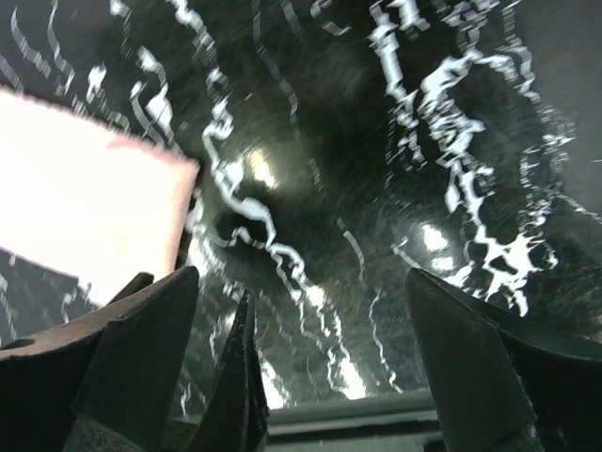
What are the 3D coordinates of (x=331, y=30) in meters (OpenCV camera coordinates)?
(0.015, -0.109, 0.200)

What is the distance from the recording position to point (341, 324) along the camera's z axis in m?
0.27

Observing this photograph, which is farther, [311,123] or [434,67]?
[311,123]

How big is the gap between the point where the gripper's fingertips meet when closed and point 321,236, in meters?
0.10

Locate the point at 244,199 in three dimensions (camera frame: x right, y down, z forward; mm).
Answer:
(-41, -21, 249)

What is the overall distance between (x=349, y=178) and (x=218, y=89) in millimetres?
97

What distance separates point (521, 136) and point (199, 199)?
20.2cm

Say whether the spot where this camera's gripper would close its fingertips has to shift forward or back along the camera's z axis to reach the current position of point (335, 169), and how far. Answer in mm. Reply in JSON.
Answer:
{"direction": "forward", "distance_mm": 79}

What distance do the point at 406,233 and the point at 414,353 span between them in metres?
0.10

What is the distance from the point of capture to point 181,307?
13.2cm

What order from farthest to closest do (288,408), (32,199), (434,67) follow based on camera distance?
(288,408) > (32,199) > (434,67)

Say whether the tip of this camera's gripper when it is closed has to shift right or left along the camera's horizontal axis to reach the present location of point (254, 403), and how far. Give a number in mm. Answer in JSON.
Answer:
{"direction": "left", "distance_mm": 23}

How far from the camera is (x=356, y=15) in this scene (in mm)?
195

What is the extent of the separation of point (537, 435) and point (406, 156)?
16.9cm

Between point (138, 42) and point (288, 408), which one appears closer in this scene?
point (138, 42)

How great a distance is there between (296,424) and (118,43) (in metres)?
0.33

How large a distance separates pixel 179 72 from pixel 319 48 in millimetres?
89

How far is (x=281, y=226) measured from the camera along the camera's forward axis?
251 mm

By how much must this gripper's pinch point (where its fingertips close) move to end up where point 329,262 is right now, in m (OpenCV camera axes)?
(0.019, 0.003, 0.104)

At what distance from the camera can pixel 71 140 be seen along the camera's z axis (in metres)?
0.25

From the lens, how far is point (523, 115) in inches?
7.68

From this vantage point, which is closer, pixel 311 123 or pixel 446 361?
pixel 446 361

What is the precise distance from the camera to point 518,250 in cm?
22.2

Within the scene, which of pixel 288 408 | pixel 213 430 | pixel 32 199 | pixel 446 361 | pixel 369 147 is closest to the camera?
pixel 446 361

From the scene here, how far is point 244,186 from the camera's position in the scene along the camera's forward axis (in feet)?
0.81

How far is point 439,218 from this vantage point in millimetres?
226

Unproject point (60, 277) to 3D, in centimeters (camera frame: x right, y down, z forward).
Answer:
(-21.2, 4.1, 31.6)
